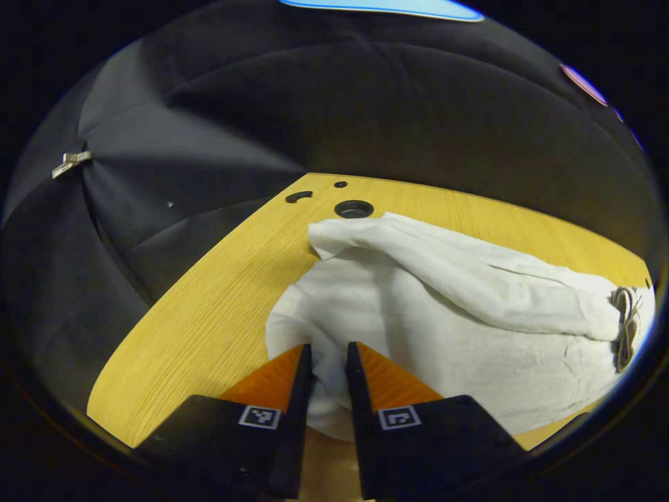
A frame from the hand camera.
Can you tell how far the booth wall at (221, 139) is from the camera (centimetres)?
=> About 33.0 centimetres from the camera.
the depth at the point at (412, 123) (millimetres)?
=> Depth: 255 millimetres.
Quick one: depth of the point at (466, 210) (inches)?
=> 11.6 inches, roughly.
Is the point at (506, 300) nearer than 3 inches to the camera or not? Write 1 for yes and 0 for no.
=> 0
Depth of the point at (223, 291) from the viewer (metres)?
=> It's 0.196 metres away.
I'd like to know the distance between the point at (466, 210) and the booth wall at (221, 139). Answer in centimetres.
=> Estimated: 44.7 centimetres.
